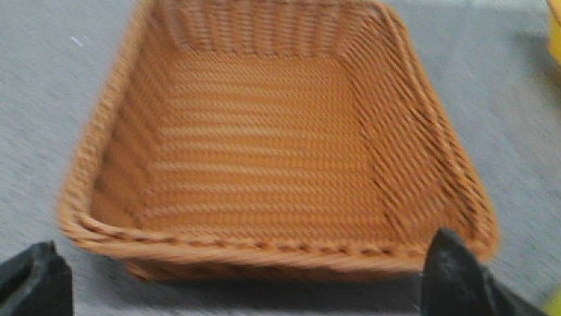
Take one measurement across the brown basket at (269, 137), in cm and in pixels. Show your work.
True size ≈ 24.3 cm
Opposite edges: (85, 132), (455, 134)
Size in pixels = √((455 - 85)² + (134 - 132)²) = 370 px
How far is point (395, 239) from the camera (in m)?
0.36
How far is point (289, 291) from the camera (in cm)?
33.2
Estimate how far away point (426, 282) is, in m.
0.10
